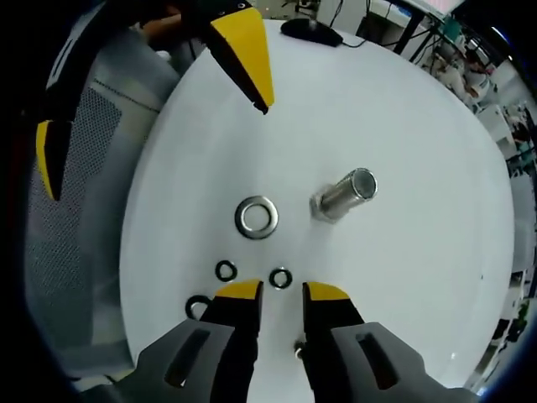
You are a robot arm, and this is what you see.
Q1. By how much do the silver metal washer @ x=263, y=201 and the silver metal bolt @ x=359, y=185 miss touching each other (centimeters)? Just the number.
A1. 2.8

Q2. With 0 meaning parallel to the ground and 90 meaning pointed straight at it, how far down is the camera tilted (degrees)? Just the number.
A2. 78

